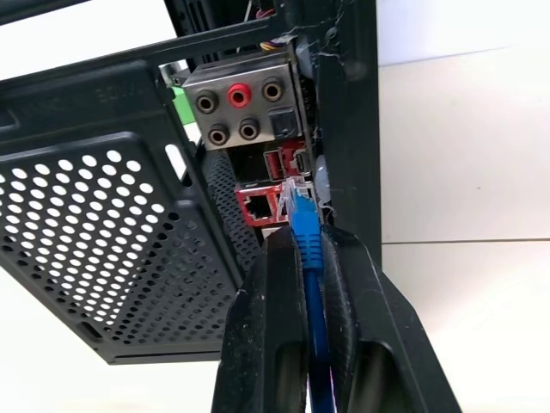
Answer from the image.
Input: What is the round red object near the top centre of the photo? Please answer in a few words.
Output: A red audio socket
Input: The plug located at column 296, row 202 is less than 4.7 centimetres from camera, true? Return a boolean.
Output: False
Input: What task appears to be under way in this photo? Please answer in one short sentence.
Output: A gripper appears to be plugging a network cable into a port or removing it.
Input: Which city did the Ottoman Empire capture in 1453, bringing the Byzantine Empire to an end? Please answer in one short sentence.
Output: The Ottoman Empire captured Constantinople in 1453.
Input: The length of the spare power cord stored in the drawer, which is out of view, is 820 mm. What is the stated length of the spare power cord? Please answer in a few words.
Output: 820 mm
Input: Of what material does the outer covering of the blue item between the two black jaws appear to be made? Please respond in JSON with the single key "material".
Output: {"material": "plastic"}
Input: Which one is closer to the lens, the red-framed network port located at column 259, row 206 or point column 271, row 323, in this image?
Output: Point column 271, row 323.
